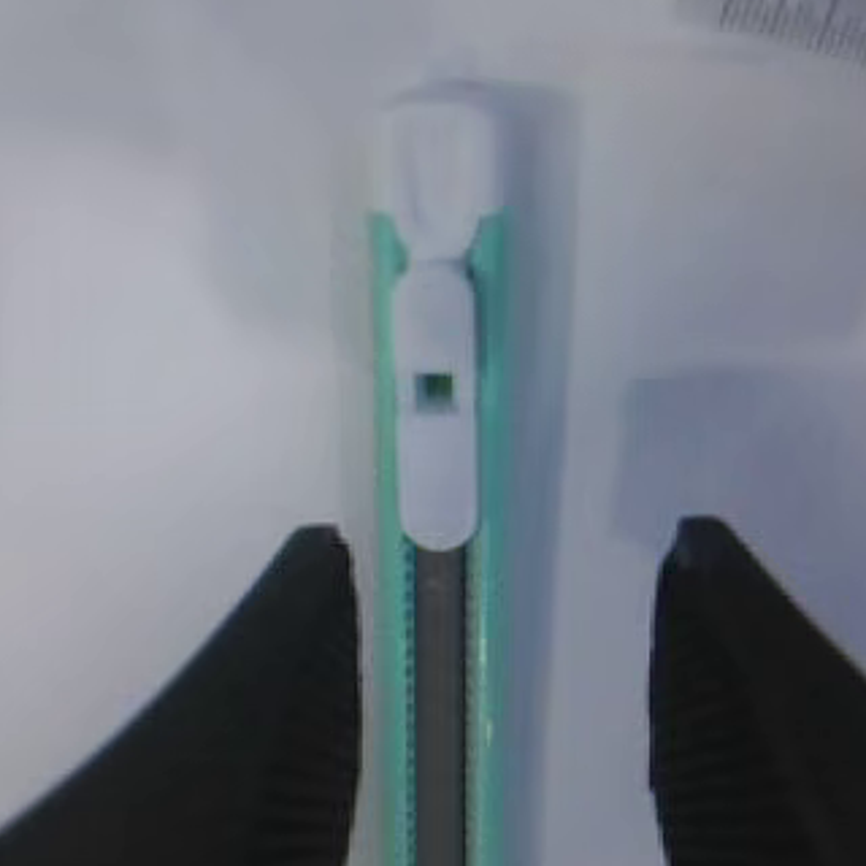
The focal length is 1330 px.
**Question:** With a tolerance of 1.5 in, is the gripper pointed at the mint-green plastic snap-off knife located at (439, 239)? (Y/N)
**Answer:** Y.

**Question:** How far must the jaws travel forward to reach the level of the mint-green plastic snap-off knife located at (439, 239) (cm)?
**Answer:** 3.5 cm.

